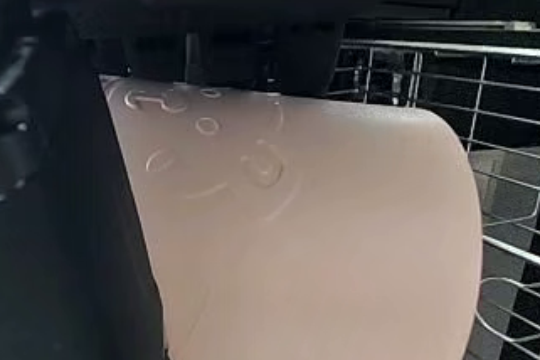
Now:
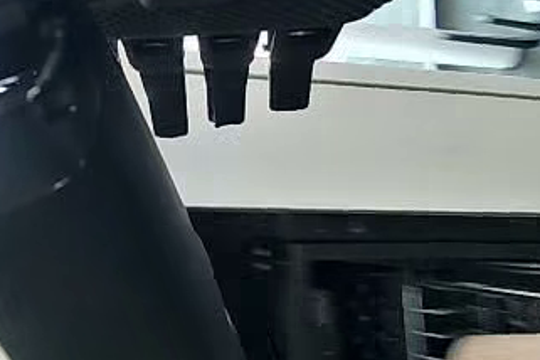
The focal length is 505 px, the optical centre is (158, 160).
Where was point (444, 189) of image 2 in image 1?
out of view
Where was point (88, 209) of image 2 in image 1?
on the gripper
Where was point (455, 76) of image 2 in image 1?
out of view
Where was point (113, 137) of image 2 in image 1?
on the gripper
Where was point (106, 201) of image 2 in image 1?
on the gripper
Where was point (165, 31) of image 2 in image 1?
on the gripper
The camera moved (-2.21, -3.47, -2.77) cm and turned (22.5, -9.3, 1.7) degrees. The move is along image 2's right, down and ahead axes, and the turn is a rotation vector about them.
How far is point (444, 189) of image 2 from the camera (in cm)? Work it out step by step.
Same point in image 1: out of view, so can't triangulate
Estimated depth ≈ 37.0 cm
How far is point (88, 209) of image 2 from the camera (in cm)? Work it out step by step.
Same point in image 1: it moves with the camera, so can't triangulate
Estimated depth ≈ 5.8 cm
